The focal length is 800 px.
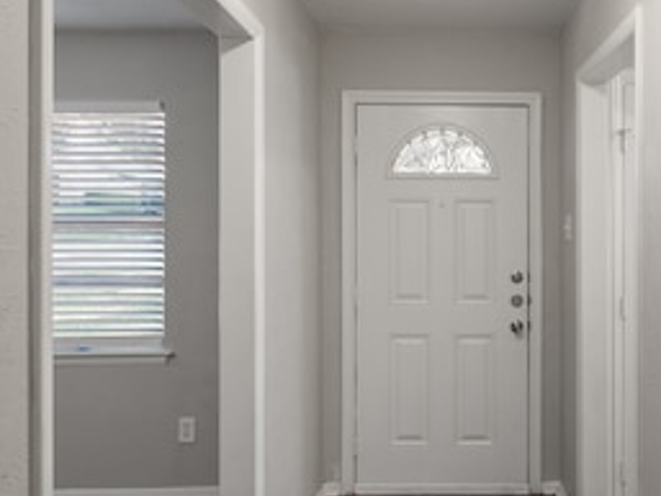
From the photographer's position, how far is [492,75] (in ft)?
13.1

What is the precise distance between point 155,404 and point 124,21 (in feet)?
6.29

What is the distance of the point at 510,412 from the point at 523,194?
1.12 m

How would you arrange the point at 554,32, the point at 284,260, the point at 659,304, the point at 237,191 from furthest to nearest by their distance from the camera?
the point at 554,32, the point at 284,260, the point at 237,191, the point at 659,304

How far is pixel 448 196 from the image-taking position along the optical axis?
403cm

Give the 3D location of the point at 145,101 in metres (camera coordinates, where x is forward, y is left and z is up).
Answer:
(4.14, 0.92, 0.74)

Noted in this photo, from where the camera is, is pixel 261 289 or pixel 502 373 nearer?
pixel 261 289

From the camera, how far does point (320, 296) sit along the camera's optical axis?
4017 mm

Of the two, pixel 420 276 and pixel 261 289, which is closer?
pixel 261 289

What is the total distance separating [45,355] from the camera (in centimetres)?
127

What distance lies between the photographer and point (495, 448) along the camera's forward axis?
13.2 ft

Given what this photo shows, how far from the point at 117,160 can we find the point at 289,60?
1.34 meters

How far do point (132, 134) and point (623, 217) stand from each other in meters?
2.47

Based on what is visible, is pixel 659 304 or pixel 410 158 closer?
pixel 659 304

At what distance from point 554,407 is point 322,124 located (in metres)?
1.87

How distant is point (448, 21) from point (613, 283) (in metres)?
1.49

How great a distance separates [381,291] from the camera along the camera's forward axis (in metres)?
4.06

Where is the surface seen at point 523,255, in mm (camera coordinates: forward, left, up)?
(4001, -1000, -39)

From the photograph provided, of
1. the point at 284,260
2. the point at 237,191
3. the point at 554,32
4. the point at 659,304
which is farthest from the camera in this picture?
the point at 554,32

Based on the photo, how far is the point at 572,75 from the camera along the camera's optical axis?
355cm

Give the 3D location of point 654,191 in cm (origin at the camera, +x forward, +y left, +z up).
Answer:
(218, -93, 16)

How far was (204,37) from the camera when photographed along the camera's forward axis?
4.12m

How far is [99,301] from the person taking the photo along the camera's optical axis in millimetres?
4237
